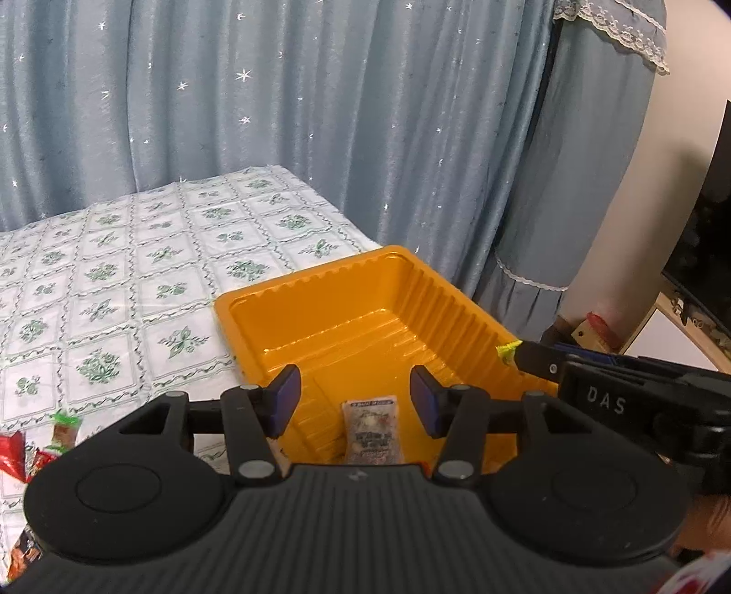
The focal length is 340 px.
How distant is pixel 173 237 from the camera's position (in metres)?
0.457

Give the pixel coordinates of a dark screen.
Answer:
(704, 238)

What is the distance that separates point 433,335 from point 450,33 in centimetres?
95.7

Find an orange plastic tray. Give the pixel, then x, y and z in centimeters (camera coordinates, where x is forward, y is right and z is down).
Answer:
(320,271), at (33.1, -3.5, -1.8)

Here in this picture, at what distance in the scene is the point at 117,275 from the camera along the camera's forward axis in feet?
1.232

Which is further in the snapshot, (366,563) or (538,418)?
(538,418)

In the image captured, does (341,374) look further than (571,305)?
No

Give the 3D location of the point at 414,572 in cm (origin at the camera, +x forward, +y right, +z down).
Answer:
(3.6, 0.8, 4.1)

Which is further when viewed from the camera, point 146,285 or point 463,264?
point 463,264

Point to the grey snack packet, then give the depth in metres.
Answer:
(371, 432), 0.243 metres

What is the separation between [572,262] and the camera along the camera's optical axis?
112.0cm

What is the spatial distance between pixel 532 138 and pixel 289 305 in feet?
3.657

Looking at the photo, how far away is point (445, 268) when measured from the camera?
139.3 centimetres

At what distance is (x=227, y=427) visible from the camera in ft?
0.250

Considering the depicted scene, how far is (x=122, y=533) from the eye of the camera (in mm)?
35

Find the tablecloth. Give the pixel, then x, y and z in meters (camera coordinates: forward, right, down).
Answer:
[114, 274], at (0.377, -0.325, -0.020)

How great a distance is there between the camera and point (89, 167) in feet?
1.614

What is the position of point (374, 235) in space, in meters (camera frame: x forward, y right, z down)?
(1.020, 0.055, -0.162)

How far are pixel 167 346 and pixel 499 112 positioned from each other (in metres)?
1.188

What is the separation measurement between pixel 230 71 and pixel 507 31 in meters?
0.881

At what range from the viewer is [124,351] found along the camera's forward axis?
0.953 ft
